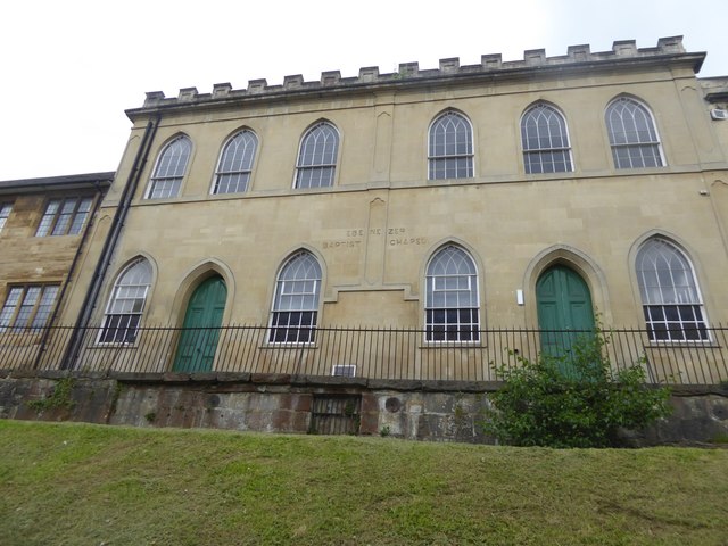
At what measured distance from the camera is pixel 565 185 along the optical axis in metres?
13.6

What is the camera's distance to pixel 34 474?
684cm

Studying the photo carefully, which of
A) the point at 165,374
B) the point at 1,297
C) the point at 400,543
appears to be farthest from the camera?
the point at 1,297

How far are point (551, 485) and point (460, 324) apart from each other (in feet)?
22.0

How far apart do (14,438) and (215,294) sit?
6.83 m

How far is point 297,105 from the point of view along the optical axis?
17109 mm

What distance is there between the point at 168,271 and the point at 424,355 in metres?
8.30

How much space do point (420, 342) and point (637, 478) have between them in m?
6.68

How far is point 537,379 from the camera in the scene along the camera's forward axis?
8.62 m

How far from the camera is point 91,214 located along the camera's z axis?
55.9 feet

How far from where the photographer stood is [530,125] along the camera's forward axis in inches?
594

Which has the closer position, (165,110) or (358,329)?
(358,329)

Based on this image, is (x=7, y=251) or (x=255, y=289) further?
(x=7, y=251)

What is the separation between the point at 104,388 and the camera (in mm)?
10406

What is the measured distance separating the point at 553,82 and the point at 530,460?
13038 mm

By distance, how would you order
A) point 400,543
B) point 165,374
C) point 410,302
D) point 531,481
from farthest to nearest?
1. point 410,302
2. point 165,374
3. point 531,481
4. point 400,543

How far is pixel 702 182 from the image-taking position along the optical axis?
12891 millimetres

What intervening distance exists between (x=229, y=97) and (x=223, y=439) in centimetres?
1383

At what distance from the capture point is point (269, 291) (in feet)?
45.2

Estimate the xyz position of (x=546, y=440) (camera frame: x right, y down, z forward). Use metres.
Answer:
(3.06, 2.81, 7.89)

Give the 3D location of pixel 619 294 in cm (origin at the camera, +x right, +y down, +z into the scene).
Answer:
(648, 53, 1196)

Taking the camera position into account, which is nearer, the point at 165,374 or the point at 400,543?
the point at 400,543

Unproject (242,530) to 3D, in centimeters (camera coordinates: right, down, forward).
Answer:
(-135, 287, 525)
